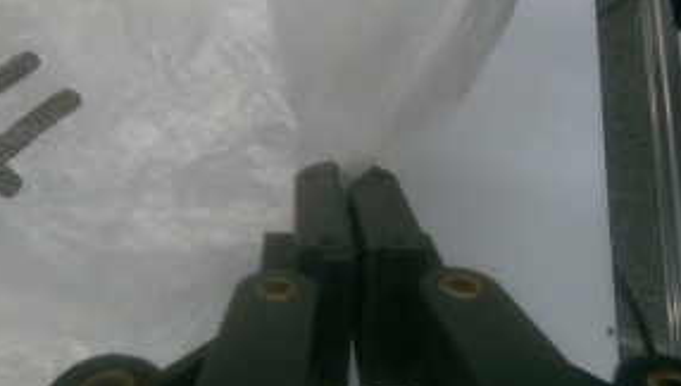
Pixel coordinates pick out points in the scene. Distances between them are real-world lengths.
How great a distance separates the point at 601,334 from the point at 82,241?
0.435 feet

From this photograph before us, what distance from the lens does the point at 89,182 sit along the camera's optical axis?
0.12 metres

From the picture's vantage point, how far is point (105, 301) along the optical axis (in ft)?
0.37

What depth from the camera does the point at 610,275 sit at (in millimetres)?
147

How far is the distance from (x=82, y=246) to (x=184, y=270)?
0.083 ft

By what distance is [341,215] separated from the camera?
8.9cm

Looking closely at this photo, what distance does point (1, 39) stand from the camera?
13.9cm

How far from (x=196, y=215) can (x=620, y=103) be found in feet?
3.37

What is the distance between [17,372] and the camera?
0.10 metres

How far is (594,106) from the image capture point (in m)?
0.16

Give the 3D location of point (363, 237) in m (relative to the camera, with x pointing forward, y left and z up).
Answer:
(0.083, -0.003, -0.007)

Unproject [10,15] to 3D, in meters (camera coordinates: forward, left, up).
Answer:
(0.144, 0.099, 0.053)

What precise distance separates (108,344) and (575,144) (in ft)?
0.45

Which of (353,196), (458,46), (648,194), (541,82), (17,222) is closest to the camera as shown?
(353,196)

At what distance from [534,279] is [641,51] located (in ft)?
3.49

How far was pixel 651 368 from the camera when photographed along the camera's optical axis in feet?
0.20

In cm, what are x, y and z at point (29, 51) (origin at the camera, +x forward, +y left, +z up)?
(13.9, 8.9, 4.0)

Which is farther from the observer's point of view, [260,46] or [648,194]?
[648,194]

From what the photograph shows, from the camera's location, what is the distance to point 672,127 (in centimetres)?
97.7

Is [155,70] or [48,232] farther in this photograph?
[155,70]

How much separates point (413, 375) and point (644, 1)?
1.22 meters

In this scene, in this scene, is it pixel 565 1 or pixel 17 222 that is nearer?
pixel 17 222

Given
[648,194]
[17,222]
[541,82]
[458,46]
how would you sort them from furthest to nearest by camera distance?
[648,194] > [541,82] > [458,46] > [17,222]
